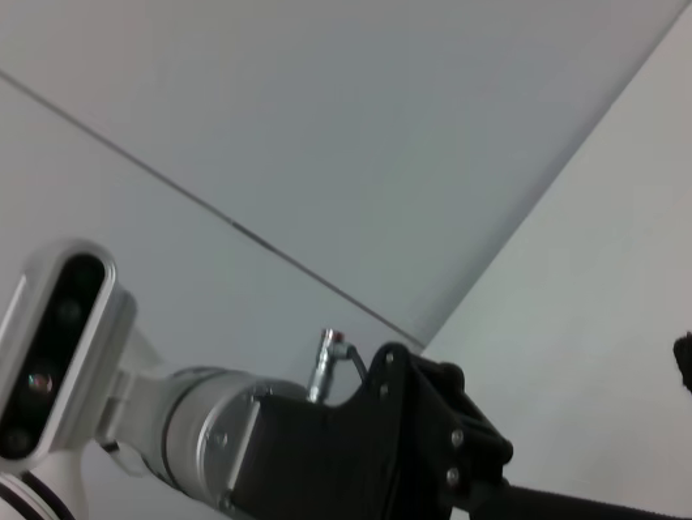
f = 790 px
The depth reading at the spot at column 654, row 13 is six hundred ninety-five millimetres.
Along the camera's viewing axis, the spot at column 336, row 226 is six hundred eighty-nine millimetres out.
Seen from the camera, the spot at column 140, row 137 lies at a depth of six hundred twenty-eight millimetres.
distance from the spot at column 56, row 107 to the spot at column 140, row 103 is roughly sixty-one millimetres
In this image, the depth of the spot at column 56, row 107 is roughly six hundred nine millimetres.
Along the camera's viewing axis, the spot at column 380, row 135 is six hundred seventy-three millimetres out.
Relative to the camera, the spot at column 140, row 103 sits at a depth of six hundred twenty-one millimetres.
